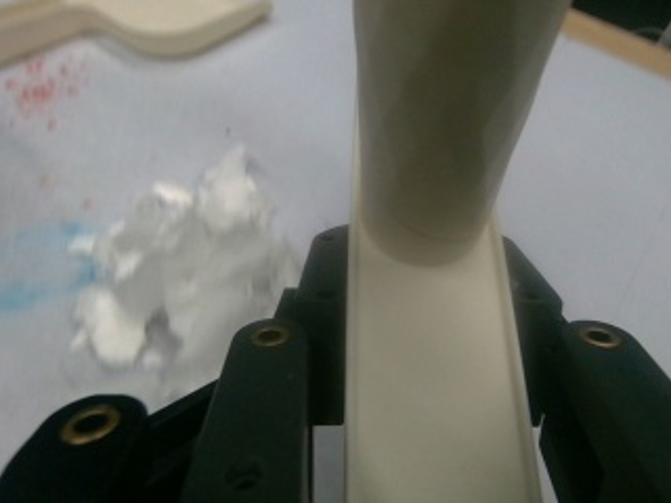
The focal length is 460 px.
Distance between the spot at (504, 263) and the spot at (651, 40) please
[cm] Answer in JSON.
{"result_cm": 171.4}

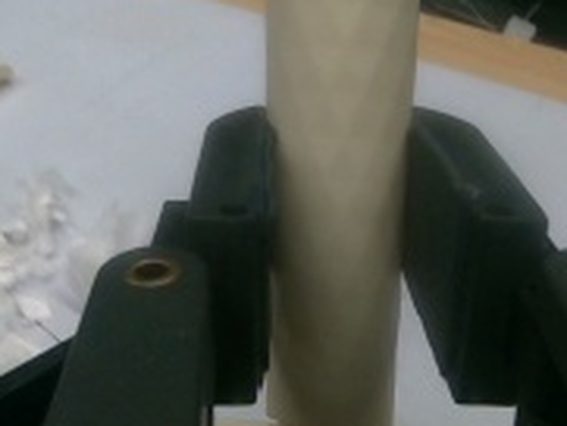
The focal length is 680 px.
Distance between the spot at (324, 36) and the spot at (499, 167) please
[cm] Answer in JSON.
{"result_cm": 2.8}

